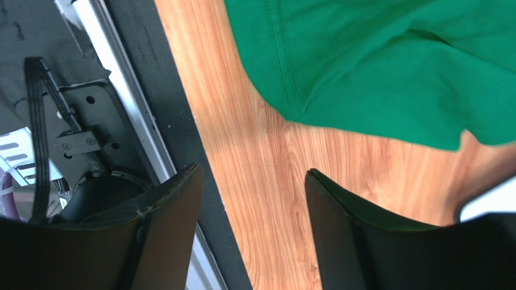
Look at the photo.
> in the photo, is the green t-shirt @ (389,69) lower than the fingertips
no
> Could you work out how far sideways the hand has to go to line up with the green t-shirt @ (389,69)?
10.4 cm right
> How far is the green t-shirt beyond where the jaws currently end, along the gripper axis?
8.9 cm
